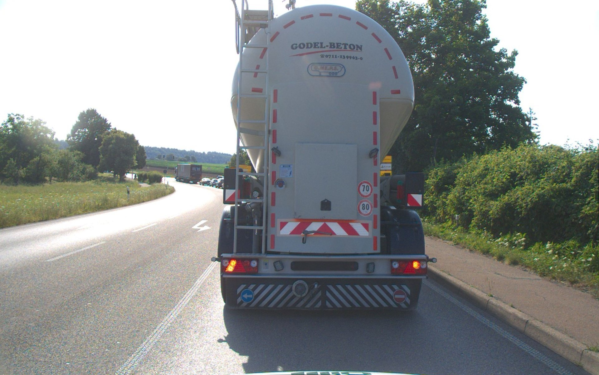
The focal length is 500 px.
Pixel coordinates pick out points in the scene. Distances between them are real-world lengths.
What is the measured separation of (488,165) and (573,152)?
322cm

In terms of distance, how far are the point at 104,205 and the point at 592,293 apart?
24660mm

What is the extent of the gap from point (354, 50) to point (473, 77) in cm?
2272

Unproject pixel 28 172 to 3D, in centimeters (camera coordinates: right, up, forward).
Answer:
(-3557, 141, 6495)

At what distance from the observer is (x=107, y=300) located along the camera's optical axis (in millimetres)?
6535

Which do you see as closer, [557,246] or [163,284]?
[163,284]

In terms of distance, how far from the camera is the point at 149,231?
15.6 m

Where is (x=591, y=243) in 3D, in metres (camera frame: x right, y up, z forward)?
(4.80, -0.93, 8.40)

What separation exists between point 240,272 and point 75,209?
65.3ft

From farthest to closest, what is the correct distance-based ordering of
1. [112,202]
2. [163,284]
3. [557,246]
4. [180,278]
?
[112,202]
[557,246]
[180,278]
[163,284]

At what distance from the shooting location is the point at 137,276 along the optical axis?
8.29 metres

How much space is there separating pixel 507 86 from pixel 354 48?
70.4 ft

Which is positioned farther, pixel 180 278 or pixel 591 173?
pixel 591 173

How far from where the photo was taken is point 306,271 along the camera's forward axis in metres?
5.85

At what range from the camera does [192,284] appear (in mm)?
7674

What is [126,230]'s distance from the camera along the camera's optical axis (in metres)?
16.0

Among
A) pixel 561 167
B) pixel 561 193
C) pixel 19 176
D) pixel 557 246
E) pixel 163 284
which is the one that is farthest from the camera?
pixel 19 176

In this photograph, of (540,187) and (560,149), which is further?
(560,149)

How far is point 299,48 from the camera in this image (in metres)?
6.18

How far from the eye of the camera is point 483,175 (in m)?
14.4

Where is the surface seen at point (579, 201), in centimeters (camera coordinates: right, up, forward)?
(522, -30, 954)

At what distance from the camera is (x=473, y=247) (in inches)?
471

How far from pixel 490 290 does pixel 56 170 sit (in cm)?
7082
